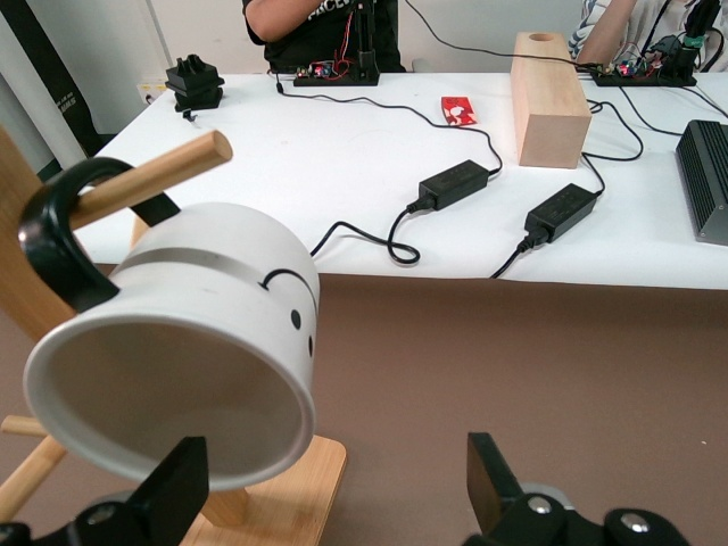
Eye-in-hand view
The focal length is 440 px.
- gripper tip distance to the cup: 3.2 inches
